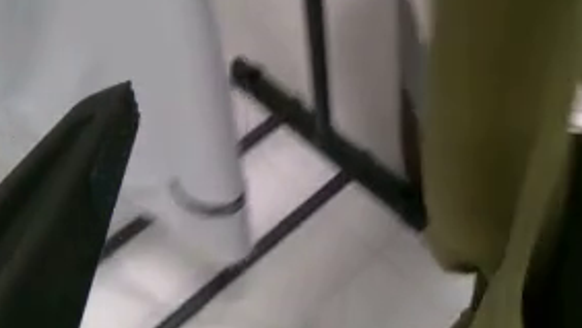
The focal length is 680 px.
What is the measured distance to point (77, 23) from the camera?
45.3 centimetres

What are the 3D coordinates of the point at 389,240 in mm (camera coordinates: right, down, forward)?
(127, 98, 863)

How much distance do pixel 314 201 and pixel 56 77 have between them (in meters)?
0.466

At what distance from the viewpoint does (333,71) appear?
1.059 m

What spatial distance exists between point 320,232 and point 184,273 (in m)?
0.181

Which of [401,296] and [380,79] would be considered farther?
[380,79]

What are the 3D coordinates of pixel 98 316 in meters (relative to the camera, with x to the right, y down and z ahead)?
(-0.234, 0.185, 0.846)

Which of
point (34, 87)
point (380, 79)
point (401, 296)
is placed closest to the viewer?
point (34, 87)

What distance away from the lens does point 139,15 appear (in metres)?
0.427

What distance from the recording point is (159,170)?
1.776 feet

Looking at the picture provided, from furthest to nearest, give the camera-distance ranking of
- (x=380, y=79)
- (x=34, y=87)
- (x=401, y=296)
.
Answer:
1. (x=380, y=79)
2. (x=401, y=296)
3. (x=34, y=87)

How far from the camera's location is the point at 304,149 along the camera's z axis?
37.53 inches

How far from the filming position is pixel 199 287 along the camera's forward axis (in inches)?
33.55

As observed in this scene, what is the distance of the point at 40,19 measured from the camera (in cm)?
46.3

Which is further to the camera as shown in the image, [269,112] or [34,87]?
[269,112]

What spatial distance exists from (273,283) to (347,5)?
0.534 m

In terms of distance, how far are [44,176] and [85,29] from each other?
1.182ft

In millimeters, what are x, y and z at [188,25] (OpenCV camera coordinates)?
(-64, -87, 420)

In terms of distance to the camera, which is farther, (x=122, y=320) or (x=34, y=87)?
(x=122, y=320)

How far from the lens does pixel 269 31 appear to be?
1.097 m

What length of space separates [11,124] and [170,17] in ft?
0.694

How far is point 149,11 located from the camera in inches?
16.57

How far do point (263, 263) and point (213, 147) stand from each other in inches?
15.55
